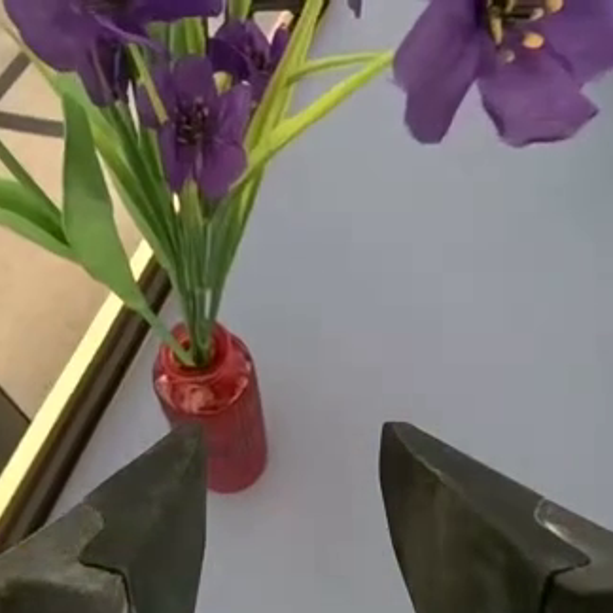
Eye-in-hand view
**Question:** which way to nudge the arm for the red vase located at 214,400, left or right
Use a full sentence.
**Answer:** To grasp the red vase located at 214,400, the jaws have to slide left.

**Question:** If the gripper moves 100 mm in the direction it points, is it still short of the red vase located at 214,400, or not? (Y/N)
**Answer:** Y.

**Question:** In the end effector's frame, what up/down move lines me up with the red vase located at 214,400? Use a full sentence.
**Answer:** The gripper's vertical error to the red vase located at 214,400, expressed in its own frame, is 72 mm down.

